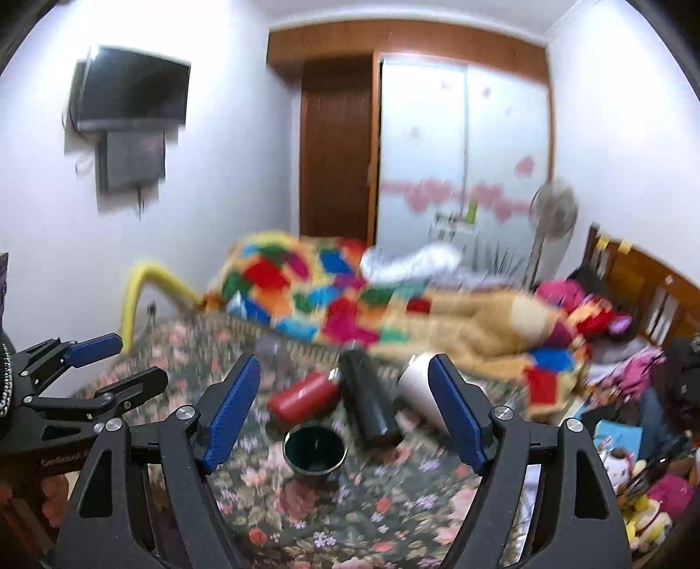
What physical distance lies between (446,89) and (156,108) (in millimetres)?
2021

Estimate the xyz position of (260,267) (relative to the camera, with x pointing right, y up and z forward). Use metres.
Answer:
(-0.281, 0.076, 0.916)

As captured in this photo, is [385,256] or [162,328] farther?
[385,256]

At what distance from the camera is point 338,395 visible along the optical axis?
1.352ft

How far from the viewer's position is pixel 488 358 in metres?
0.649

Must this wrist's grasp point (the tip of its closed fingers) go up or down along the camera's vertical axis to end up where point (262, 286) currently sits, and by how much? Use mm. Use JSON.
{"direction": "up", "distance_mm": 44}

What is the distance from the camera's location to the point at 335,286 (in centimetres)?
101.1

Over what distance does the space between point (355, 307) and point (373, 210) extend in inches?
59.07

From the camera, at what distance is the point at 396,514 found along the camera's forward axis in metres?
0.249

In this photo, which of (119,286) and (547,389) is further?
(119,286)

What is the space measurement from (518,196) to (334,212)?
187.5 cm

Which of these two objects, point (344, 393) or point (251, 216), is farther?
point (251, 216)

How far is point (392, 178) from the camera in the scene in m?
2.034

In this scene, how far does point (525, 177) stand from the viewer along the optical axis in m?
1.690

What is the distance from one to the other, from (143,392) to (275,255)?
3.009ft

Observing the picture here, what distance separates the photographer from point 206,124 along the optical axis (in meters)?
1.398

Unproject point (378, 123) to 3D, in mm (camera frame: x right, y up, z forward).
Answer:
(295, 1315, 1847)

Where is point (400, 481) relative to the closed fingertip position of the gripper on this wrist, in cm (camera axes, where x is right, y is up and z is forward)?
(7.9, -22.5, 16.5)

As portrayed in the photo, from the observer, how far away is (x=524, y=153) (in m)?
1.612

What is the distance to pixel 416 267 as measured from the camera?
1.042 metres

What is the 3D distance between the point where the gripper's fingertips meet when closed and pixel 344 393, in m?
0.332

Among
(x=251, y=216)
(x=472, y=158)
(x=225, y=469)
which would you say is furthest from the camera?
(x=251, y=216)

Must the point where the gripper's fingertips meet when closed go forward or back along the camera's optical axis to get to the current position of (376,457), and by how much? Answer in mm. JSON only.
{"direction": "forward", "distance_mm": 204}

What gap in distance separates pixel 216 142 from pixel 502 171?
217.5 cm

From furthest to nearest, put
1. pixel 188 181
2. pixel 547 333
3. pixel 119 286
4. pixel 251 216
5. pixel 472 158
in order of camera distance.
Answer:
pixel 251 216 → pixel 472 158 → pixel 188 181 → pixel 119 286 → pixel 547 333

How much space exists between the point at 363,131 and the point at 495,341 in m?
2.516

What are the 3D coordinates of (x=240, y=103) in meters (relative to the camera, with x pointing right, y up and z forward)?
(-0.801, 1.480, 1.668)
